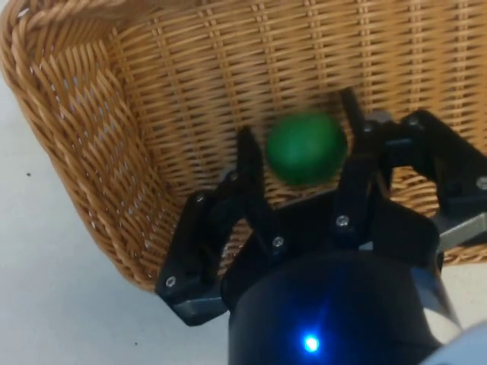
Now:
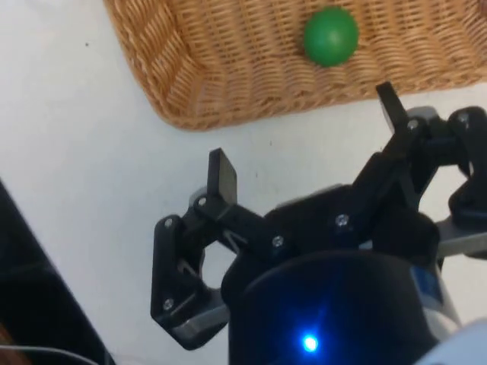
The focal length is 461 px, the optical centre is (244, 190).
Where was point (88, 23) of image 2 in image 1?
[31, 149]
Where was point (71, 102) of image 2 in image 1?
[10, 235]
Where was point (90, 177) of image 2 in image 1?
[36, 314]
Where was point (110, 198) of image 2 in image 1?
[63, 335]
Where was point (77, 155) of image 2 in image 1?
[20, 291]
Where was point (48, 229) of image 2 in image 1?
out of view
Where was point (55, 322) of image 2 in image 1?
out of view
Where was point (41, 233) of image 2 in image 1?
out of view
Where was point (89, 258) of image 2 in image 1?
out of view
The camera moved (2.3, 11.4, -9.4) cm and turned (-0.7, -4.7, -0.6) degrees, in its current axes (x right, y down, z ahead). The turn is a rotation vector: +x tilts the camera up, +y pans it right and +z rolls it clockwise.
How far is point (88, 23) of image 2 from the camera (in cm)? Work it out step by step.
Same point in image 1: (31, 149)
Lens distortion: small
With the camera's turn undone = (31, 149) rotated by (0.7, 4.7, 0.6) degrees = (76, 143)
Shift in y = 143 - 23 = 120 px
Pixels from centre = 143 - 190 = -47 px
Depth = (focal length * move down - pixels from centre * move ahead) / shift = (461 * 11.4 - (-47) * (-9.4)) / 120 = (5255.4 - 441.8) / 120 = 4813.6 / 120 = 40.1 cm
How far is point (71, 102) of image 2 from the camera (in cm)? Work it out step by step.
Same point in image 1: (10, 235)
Lens distortion: small
With the camera's turn undone = (10, 235) rotated by (0.7, 4.7, 0.6) degrees = (56, 226)
Shift in y = 226 - 102 = 124 px
Pixels from centre = 226 - 190 = 36 px
Depth = (focal length * move down - pixels from centre * move ahead) / shift = (461 * 11.4 - 36 * (-9.4)) / 124 = (5255.4 - (-338.4)) / 124 = 5593.8 / 124 = 45.1 cm
